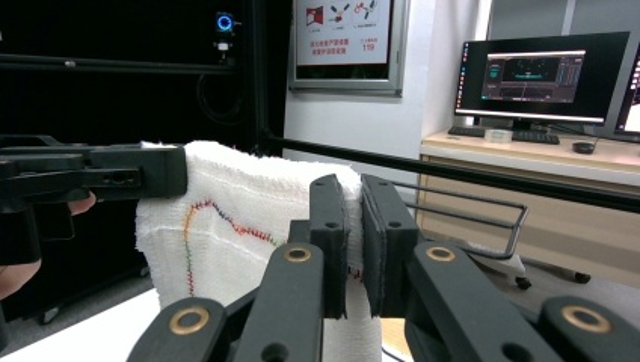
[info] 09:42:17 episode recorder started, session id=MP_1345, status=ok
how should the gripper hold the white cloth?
pinch it gently near the edge and keep a steady grip so it doesn't slip or snag.
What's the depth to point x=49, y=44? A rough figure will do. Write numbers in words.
One hundred two centimetres
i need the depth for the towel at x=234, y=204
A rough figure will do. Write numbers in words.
Sixteen centimetres
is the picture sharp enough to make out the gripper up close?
yes, it's fairly clear
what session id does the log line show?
the session id is MP_1345.
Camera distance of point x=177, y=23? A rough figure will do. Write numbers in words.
One hundred thirty-one centimetres
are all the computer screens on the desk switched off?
no, at least one is on
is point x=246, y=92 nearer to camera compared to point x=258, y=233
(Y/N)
N
